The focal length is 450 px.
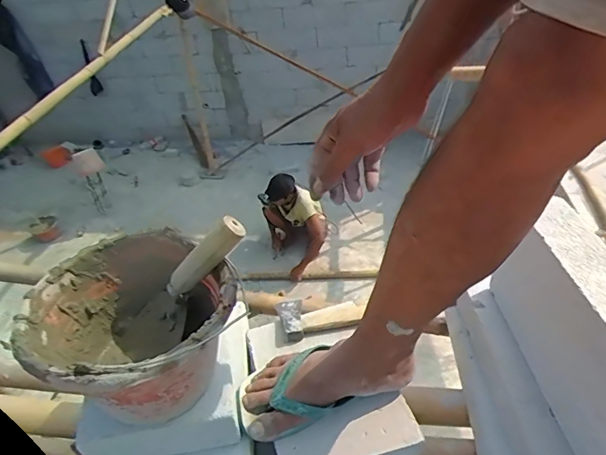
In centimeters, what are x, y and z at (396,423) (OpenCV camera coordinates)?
(13.1, 27.4, 63.3)

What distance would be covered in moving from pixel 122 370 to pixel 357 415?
0.35 meters

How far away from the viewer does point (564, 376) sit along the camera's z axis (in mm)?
589

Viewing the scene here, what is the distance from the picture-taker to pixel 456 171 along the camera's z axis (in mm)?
420

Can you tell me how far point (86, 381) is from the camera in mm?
436

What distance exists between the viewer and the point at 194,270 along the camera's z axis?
54.4cm

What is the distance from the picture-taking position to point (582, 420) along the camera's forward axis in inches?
21.76

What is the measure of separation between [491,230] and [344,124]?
17.5 centimetres

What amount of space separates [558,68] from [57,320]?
59.1cm

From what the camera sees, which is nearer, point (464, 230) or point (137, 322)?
point (464, 230)

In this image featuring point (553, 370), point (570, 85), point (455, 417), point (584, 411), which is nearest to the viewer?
point (570, 85)

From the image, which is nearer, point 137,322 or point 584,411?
point 584,411

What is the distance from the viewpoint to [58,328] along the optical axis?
0.56 m

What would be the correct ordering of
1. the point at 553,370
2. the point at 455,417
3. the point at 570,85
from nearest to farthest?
the point at 570,85 → the point at 553,370 → the point at 455,417

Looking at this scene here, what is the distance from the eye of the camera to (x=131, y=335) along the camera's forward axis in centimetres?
64.2

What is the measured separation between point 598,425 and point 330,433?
1.088ft

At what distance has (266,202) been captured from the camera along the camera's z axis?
286.8 centimetres

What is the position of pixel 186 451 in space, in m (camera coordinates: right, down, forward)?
(-0.156, 0.301, 0.603)

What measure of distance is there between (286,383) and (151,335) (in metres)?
0.21

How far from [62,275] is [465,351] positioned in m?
0.66

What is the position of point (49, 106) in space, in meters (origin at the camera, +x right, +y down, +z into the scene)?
(-1.164, -0.553, 2.058)

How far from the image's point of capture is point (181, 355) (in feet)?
1.49
